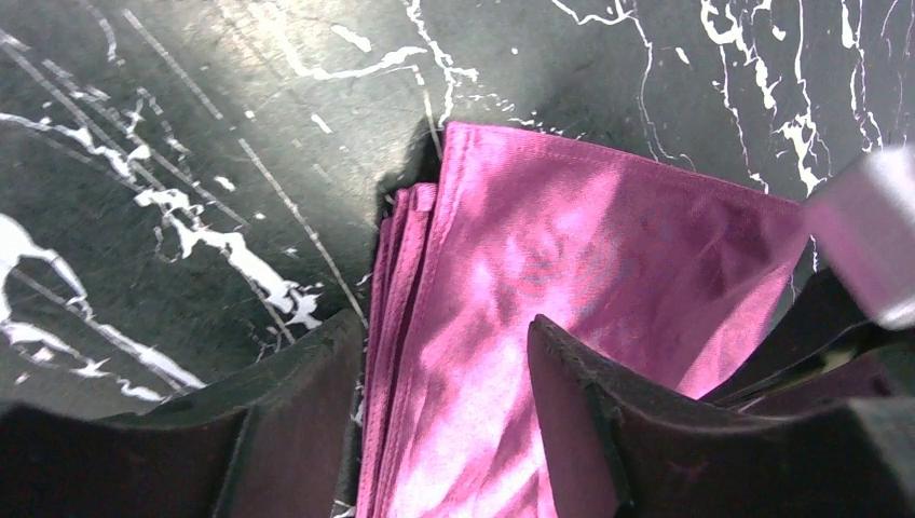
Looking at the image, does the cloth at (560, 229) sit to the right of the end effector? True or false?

True.

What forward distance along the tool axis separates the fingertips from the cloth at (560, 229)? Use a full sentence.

Depth-wise, along the approach, the cloth at (560, 229) lies in front of the fingers by 1.7 inches.

